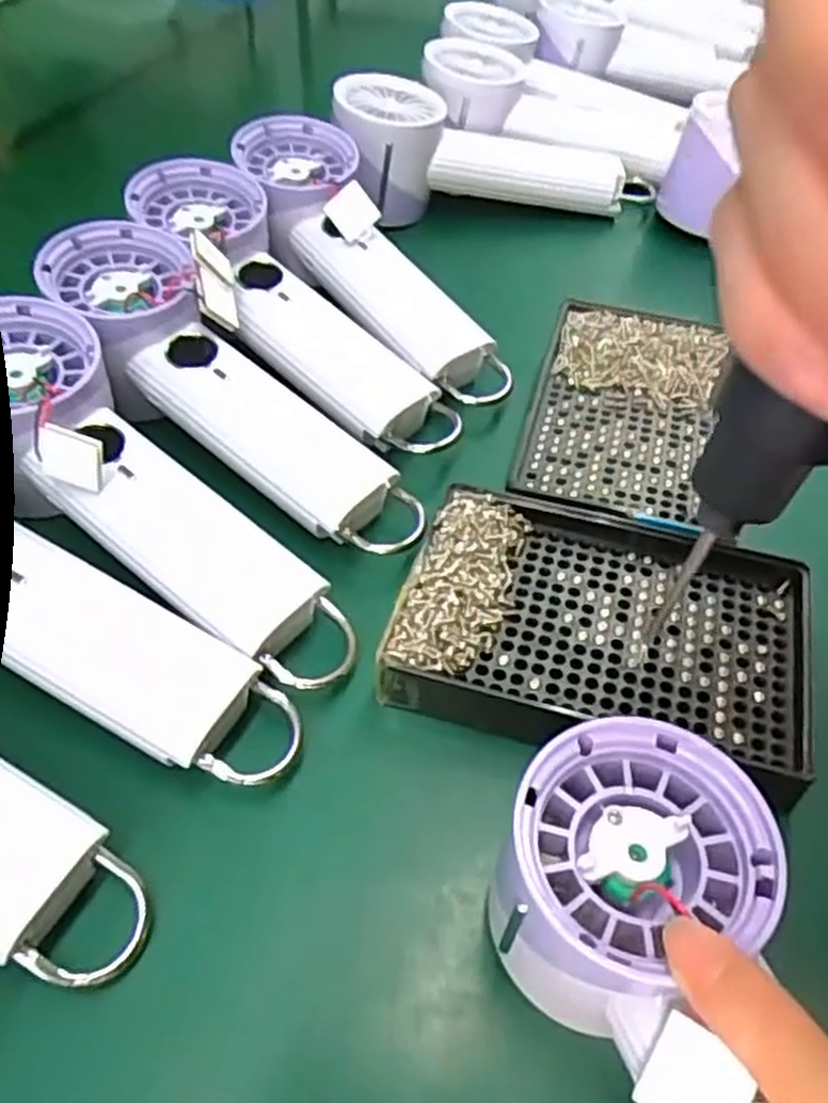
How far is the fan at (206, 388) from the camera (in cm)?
34.0
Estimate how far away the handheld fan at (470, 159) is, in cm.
48.8
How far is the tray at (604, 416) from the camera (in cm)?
36.1
